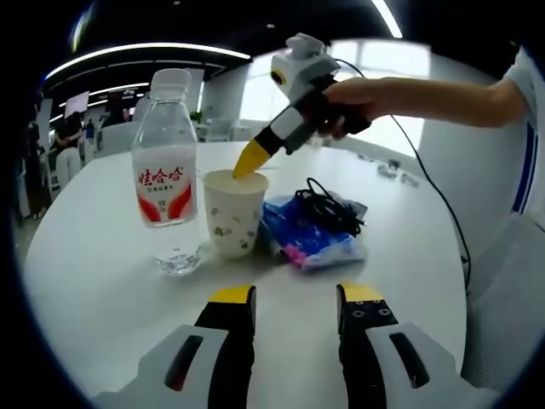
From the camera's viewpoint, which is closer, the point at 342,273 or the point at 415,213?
the point at 342,273

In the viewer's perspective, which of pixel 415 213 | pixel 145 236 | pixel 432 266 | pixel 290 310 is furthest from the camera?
pixel 415 213

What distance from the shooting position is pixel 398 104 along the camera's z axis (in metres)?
0.155

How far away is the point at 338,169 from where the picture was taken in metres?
0.710

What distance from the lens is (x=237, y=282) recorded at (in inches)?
6.13

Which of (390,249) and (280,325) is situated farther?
(390,249)

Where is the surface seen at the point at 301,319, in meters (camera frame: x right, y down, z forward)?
(0.010, 0.092, 0.131)

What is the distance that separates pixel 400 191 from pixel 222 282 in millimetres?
708

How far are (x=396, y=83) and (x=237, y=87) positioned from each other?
15.882 feet

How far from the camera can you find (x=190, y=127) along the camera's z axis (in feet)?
0.354

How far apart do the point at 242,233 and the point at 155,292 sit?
0.345 ft

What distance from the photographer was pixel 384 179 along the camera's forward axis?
0.777m

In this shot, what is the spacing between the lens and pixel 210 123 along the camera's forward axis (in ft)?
8.637

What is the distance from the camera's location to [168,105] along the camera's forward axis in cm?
8.8

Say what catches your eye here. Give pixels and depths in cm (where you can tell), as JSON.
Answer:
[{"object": "round white table", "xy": [102, 281]}, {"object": "black cable", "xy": [330, 207]}, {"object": "clear water bottle", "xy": [169, 175]}, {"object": "blue packet", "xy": [317, 239], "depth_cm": 19.8}, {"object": "white paper cup", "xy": [232, 215], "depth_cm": 15.1}]

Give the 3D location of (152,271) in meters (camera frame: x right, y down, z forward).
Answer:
(-0.139, 0.062, 0.135)

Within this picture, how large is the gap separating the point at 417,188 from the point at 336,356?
98.6 cm

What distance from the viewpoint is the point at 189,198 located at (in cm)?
12.2
